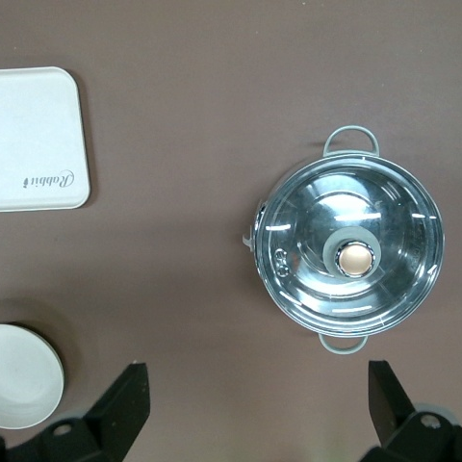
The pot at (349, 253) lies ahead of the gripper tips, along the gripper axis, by twenty-seven centimetres.
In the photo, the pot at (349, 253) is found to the right of the gripper.
